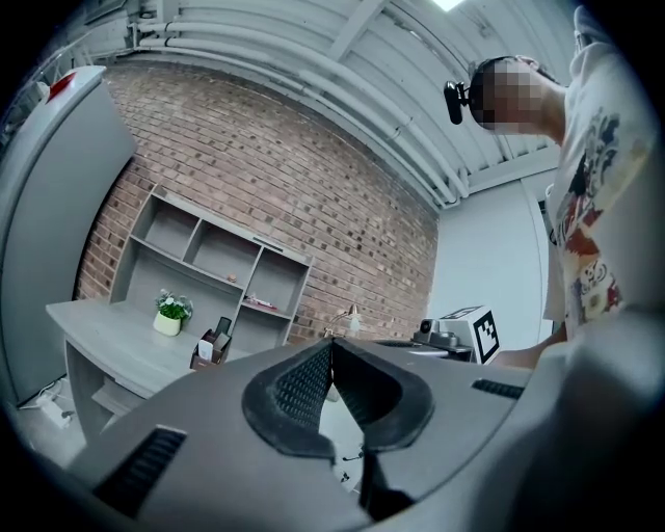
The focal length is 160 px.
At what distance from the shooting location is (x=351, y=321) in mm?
710

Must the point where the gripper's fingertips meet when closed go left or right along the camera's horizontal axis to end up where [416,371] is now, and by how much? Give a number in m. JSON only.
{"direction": "right", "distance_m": 0.027}

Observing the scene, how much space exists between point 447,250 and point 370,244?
3.618 ft

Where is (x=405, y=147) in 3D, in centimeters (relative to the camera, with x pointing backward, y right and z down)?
(-110.0, 64.6, -100.2)

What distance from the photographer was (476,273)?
1215mm

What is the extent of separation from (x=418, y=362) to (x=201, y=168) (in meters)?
1.15

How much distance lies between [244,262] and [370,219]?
933mm

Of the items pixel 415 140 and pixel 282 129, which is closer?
pixel 282 129

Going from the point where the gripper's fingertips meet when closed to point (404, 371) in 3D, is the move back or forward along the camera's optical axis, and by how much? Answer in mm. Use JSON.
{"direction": "back", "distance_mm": 55}

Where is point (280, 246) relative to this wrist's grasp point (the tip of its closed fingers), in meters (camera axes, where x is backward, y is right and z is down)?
(-0.621, -0.251, -0.131)

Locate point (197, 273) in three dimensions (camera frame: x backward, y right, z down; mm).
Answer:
(-626, -641, 53)

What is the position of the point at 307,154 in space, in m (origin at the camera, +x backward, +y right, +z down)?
(-0.979, -0.168, -0.772)

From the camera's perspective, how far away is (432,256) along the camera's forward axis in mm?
1591

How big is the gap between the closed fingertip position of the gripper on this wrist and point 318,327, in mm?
894

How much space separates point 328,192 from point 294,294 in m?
0.71

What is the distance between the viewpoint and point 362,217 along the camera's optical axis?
3.771 feet

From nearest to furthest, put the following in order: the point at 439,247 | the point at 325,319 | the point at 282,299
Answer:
the point at 282,299 → the point at 325,319 → the point at 439,247

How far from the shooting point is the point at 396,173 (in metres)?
1.43

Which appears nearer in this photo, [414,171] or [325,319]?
[325,319]

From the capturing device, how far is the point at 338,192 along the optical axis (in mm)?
1069

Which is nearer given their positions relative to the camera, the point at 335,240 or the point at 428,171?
the point at 335,240

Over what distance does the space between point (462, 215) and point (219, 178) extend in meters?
2.33

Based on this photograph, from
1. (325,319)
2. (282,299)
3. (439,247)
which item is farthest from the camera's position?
(439,247)

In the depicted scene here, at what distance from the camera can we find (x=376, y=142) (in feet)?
4.15

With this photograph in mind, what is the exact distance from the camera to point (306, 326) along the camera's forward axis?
0.89 meters

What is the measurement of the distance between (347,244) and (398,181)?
98.0 cm

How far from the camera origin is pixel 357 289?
1.08 meters
